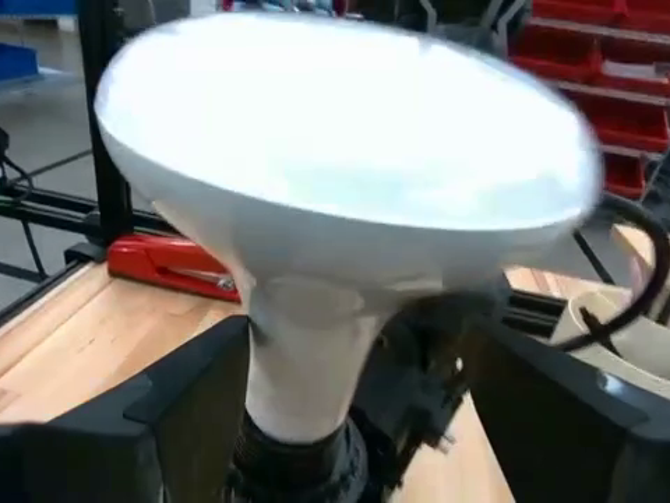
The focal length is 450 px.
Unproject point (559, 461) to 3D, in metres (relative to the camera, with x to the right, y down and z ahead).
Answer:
(0.036, 0.034, 0.074)

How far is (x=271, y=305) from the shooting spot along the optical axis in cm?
10.9

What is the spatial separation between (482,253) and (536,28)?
261.1cm

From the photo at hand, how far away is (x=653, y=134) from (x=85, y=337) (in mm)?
2730

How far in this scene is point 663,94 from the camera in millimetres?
2235

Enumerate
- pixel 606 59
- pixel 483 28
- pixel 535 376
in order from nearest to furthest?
1. pixel 535 376
2. pixel 483 28
3. pixel 606 59

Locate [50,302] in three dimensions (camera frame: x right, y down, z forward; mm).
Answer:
(-297, 53, 459)

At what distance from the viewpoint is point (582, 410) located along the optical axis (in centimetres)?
6.8

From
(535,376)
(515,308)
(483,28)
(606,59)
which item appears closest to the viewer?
(535,376)

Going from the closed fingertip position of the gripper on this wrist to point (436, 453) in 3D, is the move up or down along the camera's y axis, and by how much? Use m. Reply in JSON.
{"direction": "down", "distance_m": 0.147}

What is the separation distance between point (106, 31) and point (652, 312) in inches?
23.42

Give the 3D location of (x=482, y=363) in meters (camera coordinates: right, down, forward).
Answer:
(0.031, 0.024, 0.098)

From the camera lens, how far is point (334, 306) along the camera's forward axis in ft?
0.35

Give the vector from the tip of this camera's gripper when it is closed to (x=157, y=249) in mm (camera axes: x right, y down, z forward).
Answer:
(-202, -21, 383)

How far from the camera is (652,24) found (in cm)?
214.2

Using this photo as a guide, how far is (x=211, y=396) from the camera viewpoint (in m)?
0.08

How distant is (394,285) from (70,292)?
485mm

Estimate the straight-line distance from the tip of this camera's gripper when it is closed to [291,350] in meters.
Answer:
0.02

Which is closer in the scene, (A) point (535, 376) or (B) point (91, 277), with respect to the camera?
(A) point (535, 376)

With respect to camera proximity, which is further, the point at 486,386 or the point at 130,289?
the point at 130,289

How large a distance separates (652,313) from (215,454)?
45.6 cm

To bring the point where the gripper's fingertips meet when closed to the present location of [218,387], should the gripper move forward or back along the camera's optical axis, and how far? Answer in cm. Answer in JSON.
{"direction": "back", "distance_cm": 2.9}

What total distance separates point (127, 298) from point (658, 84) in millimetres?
2597

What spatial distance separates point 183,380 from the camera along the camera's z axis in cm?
7.0

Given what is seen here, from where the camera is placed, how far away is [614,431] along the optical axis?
0.203 ft

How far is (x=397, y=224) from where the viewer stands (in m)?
0.08

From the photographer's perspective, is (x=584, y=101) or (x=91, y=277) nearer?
(x=91, y=277)
